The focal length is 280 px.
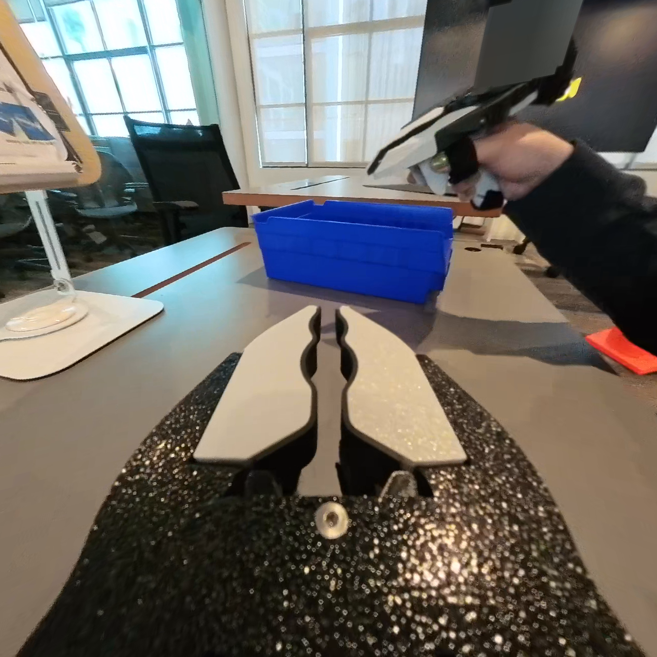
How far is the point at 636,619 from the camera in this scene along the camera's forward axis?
12.3 cm

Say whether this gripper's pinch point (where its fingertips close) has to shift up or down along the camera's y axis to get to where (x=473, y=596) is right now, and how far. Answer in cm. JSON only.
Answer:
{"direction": "down", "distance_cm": 4.9}

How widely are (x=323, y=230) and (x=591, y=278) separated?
0.992 feet

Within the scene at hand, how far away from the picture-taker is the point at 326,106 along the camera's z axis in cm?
349.1

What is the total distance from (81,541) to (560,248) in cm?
43.0

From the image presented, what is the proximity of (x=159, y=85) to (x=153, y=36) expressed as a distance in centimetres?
48.7

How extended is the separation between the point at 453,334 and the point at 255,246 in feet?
1.65

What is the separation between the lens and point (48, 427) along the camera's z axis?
21.0cm

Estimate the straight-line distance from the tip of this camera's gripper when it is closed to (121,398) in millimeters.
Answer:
212

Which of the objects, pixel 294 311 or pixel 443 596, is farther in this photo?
pixel 294 311

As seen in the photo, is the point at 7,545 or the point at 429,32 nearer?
the point at 7,545

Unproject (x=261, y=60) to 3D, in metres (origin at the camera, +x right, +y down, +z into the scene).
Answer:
(-0.829, -3.318, 3.415)

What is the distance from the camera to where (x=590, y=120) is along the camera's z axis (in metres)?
1.98

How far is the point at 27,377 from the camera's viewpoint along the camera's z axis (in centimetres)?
25.3

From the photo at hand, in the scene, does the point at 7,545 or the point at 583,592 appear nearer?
the point at 583,592

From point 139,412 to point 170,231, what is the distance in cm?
115.5

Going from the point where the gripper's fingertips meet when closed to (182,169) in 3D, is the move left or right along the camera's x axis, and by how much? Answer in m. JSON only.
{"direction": "left", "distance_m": 0.690}

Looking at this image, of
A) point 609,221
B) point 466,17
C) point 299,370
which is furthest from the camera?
point 466,17

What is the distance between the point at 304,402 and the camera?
0.08 metres

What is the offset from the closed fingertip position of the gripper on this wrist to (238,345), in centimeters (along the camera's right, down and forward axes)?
(-10.0, 2.8, 16.1)

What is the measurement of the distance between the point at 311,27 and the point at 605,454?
15.218 ft

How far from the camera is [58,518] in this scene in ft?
0.51

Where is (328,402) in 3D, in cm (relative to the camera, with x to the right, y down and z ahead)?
(0.0, 6.3, 23.3)

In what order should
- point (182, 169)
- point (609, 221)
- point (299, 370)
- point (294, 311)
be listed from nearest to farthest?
point (299, 370), point (609, 221), point (294, 311), point (182, 169)

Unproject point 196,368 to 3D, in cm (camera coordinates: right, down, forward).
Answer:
(-13.0, 3.9, 27.2)

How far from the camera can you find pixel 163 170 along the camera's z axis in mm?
1241

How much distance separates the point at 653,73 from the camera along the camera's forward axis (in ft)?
5.90
